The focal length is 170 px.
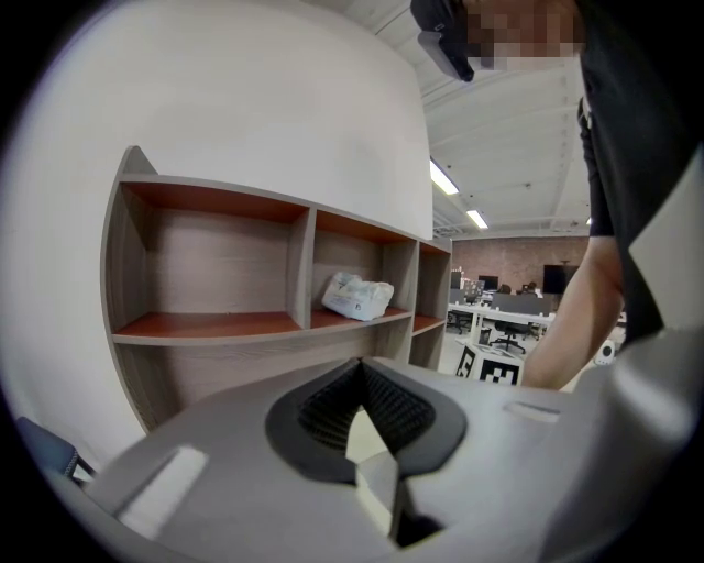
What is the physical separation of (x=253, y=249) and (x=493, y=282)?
5.458 metres

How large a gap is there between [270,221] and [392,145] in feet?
1.841

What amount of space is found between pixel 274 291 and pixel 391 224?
424 millimetres

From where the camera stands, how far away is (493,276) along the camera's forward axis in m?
3.920

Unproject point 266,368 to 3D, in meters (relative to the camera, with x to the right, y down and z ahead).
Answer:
(-0.210, 0.209, 0.339)

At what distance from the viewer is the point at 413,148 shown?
2.046ft

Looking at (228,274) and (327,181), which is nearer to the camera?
(228,274)

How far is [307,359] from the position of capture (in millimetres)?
403

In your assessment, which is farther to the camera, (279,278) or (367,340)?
(367,340)

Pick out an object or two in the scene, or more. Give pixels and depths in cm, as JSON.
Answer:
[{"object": "white packet", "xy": [358, 295], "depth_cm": 35.0}]

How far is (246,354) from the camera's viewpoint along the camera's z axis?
0.311m

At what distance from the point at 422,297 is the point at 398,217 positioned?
0.355 meters

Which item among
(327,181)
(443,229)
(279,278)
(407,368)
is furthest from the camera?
(443,229)

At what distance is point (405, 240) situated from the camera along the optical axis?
0.450 m

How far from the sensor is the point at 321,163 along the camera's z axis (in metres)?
0.376

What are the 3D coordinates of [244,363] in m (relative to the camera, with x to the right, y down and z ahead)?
(-0.248, 0.185, 0.308)

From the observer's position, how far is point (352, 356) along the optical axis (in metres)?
0.496

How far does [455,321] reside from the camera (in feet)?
11.283
